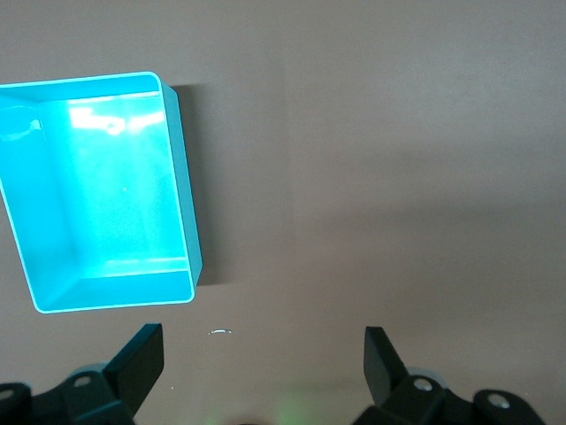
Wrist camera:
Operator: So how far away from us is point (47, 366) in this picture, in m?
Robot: about 0.649 metres
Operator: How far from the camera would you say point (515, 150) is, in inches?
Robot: about 22.2 inches
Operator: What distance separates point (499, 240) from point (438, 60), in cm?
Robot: about 32.5 centimetres
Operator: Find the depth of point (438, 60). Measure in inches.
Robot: about 20.8 inches
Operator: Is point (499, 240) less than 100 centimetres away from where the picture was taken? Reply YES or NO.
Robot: YES
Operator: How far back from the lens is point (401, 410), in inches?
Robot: about 3.6 inches
